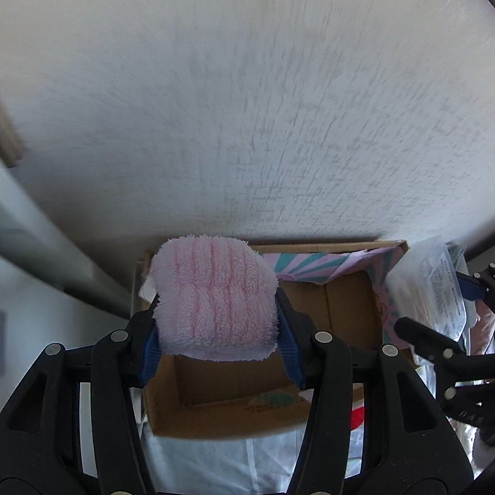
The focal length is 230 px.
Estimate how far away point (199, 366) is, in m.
0.249
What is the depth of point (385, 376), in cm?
5.1
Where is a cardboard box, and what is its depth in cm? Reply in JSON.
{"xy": [193, 397], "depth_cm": 23.0}
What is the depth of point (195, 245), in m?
0.108
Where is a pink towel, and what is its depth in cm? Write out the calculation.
Pixel: (216, 310)
Edge pixels: (159, 298), (273, 298)
Size in the image = 273 - 159 = 114 px
Actual size ~ 5.0 cm
Distance from the camera = focal length * actual size / size in the image = 230 * 5.0 / 114 = 10.1 cm
